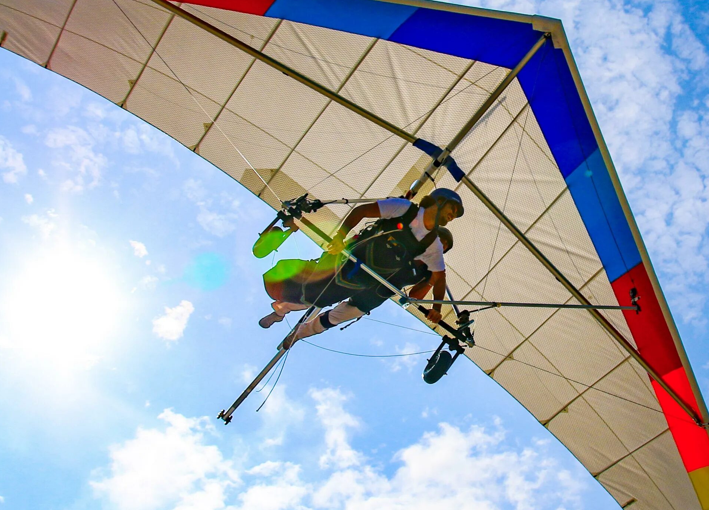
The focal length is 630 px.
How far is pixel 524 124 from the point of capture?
6.10 m

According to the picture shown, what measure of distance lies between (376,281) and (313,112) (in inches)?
81.4

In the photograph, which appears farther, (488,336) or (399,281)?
(488,336)

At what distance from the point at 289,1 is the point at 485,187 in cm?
286

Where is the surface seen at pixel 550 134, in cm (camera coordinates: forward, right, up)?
(603, 185, 115)

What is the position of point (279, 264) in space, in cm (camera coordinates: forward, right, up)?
(583, -70, -9)

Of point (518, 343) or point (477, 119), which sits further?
point (518, 343)

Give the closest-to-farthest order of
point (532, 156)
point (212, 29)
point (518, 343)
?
1. point (212, 29)
2. point (532, 156)
3. point (518, 343)

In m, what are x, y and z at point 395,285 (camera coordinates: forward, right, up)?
(5.80, 0.37, -0.28)

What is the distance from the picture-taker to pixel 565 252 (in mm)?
6944

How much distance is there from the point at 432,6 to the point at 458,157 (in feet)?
6.46

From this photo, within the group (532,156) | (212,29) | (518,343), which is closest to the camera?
(212,29)

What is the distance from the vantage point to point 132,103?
6952 mm

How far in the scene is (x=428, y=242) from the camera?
5.54 meters

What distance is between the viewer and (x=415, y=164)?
6.72 metres

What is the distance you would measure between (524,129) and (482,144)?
442mm

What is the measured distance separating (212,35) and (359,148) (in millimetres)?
1890

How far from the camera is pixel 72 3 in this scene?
5.89 metres

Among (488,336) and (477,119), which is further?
(488,336)

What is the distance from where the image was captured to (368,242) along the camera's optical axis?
557cm

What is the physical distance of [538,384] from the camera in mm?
8103

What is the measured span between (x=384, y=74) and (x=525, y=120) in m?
1.42

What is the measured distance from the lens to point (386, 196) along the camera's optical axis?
7.29 metres
